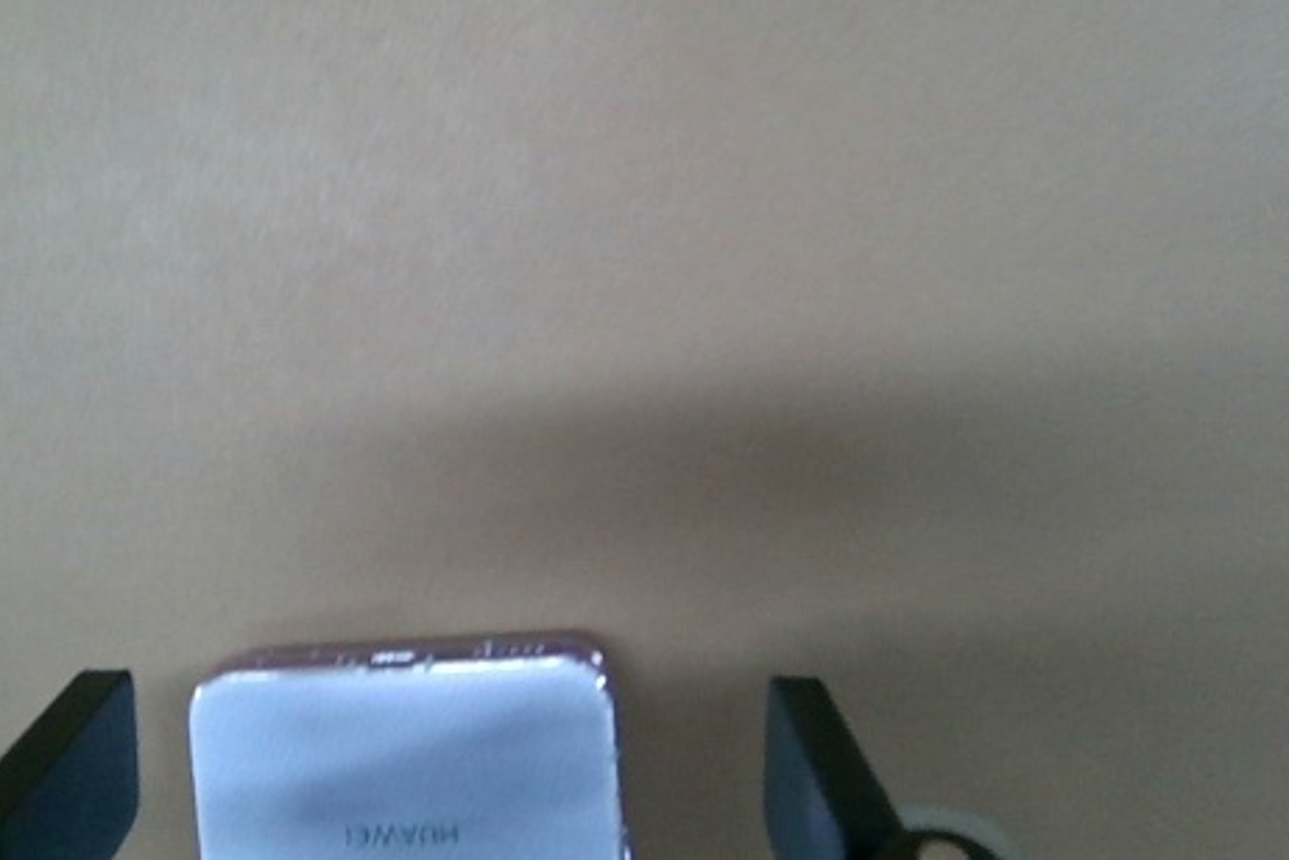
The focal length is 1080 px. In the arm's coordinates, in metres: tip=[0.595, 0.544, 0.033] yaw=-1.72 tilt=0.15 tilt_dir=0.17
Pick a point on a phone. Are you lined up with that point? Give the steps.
Phone: at (408, 802)
Going straight down, the gripper lands at: (474, 660)
Offset right in the image: about -0.011 m
Offset up in the image: about -0.025 m
Image right, in the arm's axes = (cos(yaw), sin(yaw)) = (cos(-1.72), sin(-1.72)) = (-0.149, -0.989)
Image up, in the arm's axes = (-sin(yaw), cos(yaw)) = (0.989, -0.149)
Move = offset right * image right + offset up * image up = -0.011 * (-0.149, -0.989) + (-0.025) * (0.989, -0.149) = (-0.023, 0.015) m
Goal = tip + move = (0.595, 0.544) + (-0.023, 0.015) = (0.572, 0.559) m
Length of the move = sqrt((-0.023)^2 + 0.015^2) = 0.027 m
Lined up (within 0.02 m)? 0.027 >= 0.02, so no
